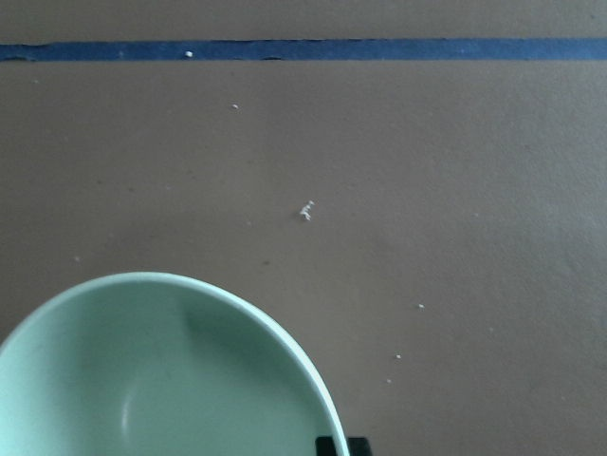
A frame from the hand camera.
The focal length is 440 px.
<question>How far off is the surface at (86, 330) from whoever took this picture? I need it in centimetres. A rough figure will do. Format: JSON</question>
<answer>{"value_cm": 17}</answer>
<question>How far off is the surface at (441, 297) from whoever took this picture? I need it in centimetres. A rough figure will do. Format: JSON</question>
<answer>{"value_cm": 19}</answer>
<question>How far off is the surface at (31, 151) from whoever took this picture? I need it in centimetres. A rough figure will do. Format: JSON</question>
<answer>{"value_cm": 22}</answer>
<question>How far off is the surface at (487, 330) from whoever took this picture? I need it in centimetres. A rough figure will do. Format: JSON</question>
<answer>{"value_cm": 19}</answer>
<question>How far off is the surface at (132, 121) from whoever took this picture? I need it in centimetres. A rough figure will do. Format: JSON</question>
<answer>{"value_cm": 21}</answer>
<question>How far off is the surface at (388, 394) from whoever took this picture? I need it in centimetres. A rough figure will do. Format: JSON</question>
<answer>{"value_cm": 19}</answer>
